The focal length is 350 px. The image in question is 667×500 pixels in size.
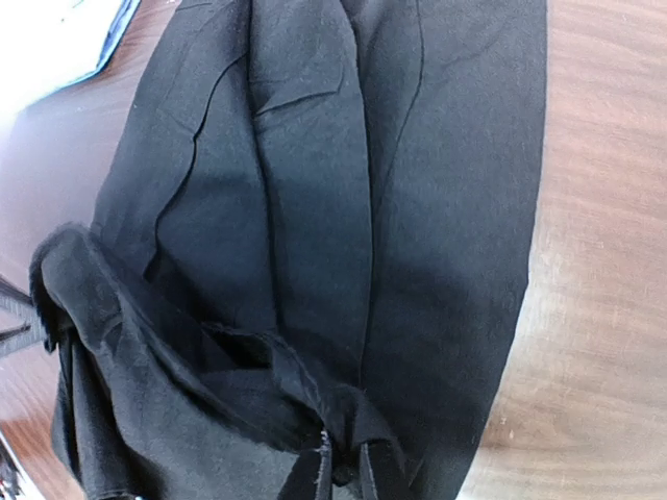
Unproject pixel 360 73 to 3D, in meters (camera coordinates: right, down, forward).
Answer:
(0.009, -0.076, 0.141)

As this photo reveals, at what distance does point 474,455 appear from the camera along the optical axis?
4.56 inches

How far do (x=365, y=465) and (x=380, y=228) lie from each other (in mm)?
89

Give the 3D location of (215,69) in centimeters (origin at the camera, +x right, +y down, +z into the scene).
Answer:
(-6.4, -9.2, 15.9)

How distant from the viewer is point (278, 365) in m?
0.127

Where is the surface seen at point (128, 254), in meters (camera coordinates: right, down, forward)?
(-0.122, 0.004, 0.181)

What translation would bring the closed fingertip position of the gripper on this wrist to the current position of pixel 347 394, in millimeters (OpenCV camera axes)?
(1, -3, 25)

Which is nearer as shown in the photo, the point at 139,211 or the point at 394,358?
the point at 394,358

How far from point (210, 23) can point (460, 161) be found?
0.524 feet

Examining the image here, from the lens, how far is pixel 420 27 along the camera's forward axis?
14.7cm

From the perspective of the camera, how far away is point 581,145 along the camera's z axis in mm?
124

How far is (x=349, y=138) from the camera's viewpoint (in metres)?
0.138

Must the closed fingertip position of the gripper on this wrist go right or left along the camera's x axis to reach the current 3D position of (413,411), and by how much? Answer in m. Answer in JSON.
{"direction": "right", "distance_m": 0.027}

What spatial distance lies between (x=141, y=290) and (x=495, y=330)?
152 millimetres

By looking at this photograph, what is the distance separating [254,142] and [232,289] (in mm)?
67

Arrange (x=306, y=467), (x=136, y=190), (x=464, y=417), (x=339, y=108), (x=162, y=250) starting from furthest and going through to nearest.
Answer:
(x=136, y=190) > (x=162, y=250) > (x=339, y=108) > (x=464, y=417) > (x=306, y=467)

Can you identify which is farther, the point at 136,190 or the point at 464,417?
the point at 136,190

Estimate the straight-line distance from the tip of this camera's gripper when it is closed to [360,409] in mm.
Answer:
21

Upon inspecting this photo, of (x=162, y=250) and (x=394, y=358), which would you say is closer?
(x=394, y=358)

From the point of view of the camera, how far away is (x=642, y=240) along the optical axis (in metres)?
0.109

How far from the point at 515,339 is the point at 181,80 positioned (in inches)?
8.17

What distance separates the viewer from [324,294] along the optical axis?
0.459ft

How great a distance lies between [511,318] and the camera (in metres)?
0.119

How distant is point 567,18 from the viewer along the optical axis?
0.133 metres

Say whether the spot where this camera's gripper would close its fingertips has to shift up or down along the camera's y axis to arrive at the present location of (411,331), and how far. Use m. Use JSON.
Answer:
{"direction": "up", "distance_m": 0.023}

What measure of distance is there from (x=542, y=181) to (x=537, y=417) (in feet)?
0.314

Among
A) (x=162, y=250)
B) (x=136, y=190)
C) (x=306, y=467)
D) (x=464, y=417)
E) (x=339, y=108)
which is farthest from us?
(x=136, y=190)
